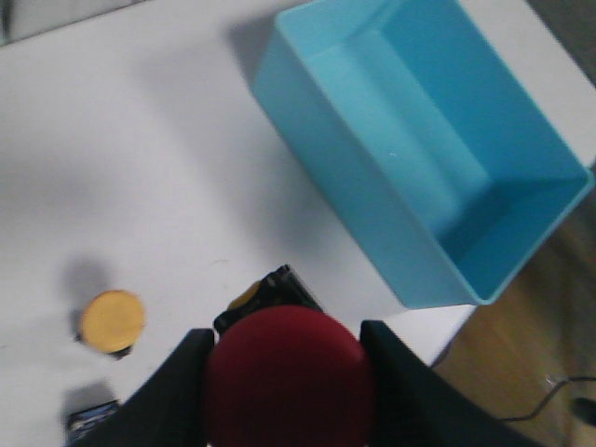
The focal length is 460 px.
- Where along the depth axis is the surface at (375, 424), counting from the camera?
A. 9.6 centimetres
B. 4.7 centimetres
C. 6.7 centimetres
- A.
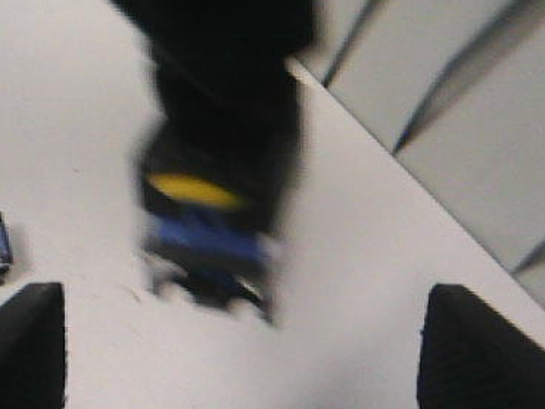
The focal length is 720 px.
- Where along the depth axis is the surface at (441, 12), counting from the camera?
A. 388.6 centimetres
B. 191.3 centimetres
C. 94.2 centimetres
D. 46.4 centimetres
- D.
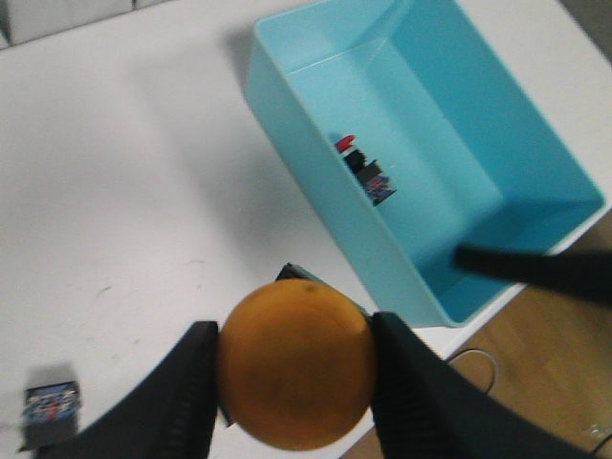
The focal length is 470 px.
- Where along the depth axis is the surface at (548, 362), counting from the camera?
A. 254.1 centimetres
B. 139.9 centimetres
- B.
